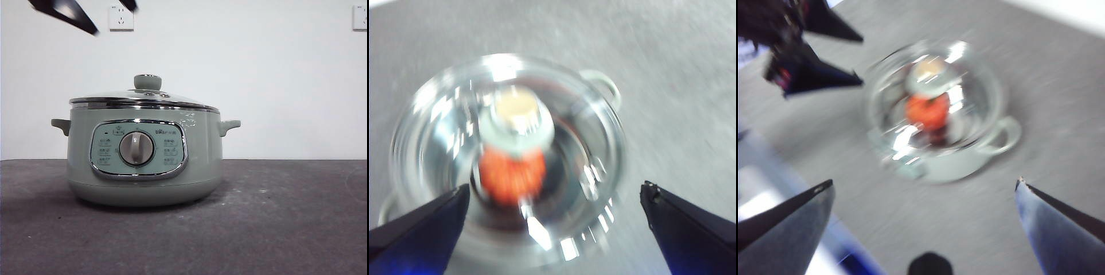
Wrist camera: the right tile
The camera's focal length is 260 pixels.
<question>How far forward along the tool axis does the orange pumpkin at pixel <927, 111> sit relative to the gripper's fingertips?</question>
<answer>33.4 cm.</answer>
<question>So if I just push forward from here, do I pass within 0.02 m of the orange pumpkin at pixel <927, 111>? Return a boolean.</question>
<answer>False</answer>
